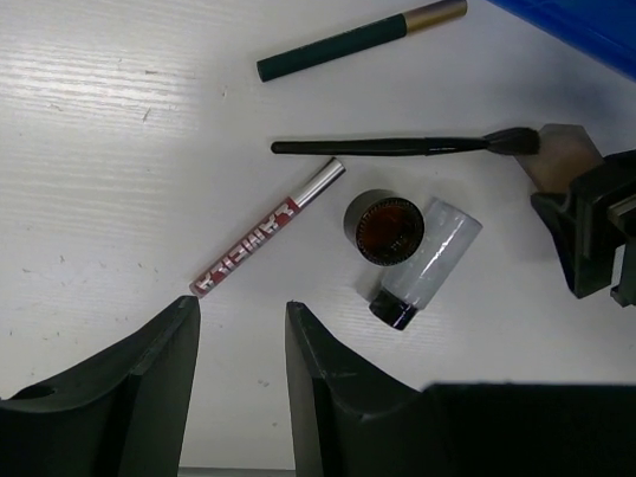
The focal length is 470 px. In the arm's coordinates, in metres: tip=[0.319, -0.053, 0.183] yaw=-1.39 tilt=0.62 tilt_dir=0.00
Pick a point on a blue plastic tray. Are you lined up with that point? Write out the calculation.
Blue plastic tray: pixel (584, 6)
Going straight down, the gripper lands at: (219, 211)
Offset right in the image ≈ 0.199 m
Offset up in the image ≈ 0.119 m
Image right, in the arm's axes = (cos(yaw), sin(yaw)) = (cos(-1.39), sin(-1.39)) = (0.180, -0.984)
Image up, in the arm's axes = (-sin(yaw), cos(yaw)) = (0.984, 0.180)
Move = offset right × image right + offset up × image up = 0.199 × (0.180, -0.984) + 0.119 × (0.984, 0.180) = (0.153, -0.174) m
Target = tip + move = (0.319, -0.053) + (0.153, -0.174) = (0.472, -0.227) m
Length of the move = √(0.153² + (-0.174)²) = 0.232 m
Lined up (within 0.02 m)? 0.232 ≥ 0.02, so no
